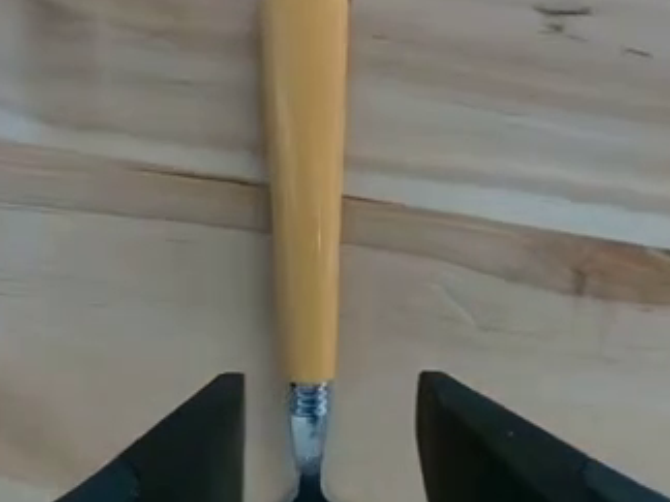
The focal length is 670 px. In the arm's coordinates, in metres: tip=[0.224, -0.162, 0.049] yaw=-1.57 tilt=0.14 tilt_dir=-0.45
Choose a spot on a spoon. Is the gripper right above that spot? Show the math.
Spoon: pixel (311, 304)
Going straight down, the gripper lands at: (304, 311)
Gap right in the picture ≈ 0.002 m
Gap up in the picture ≈ 0.002 m
Picture right, in the arm's axes = (cos(yaw), sin(yaw)) = (cos(-1.57), sin(-1.57)) = (0.001, -1.000)
Picture up, in the arm's axes = (-sin(yaw), cos(yaw)) = (1.000, 0.001)
Move = gap right · picture right + gap up · picture up = 0.002 · (0.001, -1.000) + 0.002 · (1.000, 0.001) = (0.002, -0.002) m
Target = tip + move = (0.224, -0.162) + (0.002, -0.002) = (0.226, -0.164) m
Distance to move = √(0.002² + (-0.002)²) = 0.003 m
Lined up (within 0.02 m)? 0.003 < 0.02, so yes
